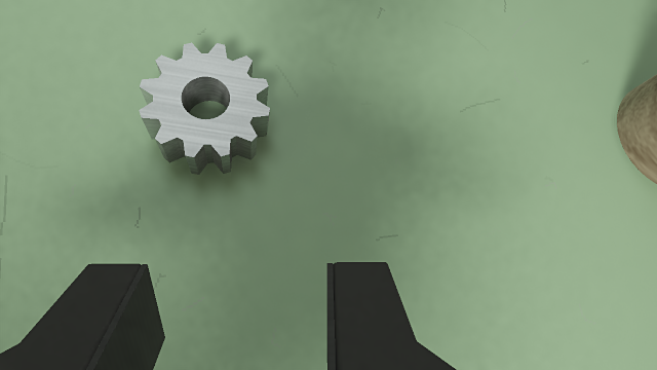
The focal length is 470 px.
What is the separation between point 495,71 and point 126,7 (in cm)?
15.4

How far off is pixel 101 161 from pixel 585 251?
0.609 ft

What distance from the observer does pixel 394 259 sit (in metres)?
0.171

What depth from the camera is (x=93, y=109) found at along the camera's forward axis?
16.8cm

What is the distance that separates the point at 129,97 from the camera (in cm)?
17.2

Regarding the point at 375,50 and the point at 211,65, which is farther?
the point at 375,50

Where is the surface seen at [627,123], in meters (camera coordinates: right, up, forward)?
(0.127, 0.026, 0.198)

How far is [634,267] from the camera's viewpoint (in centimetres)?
18.6

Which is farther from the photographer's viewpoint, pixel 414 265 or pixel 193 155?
pixel 414 265

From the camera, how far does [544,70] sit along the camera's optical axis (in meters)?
0.208

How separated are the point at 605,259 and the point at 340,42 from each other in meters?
0.137

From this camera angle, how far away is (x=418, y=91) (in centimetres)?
19.4

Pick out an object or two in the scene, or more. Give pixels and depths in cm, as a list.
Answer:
- gear (196, 88): 16.6 cm

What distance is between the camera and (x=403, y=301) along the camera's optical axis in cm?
16.7

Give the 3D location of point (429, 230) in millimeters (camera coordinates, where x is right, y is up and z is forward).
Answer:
(38, -17, 176)

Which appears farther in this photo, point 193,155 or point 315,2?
point 315,2

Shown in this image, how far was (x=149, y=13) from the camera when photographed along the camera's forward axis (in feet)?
0.602
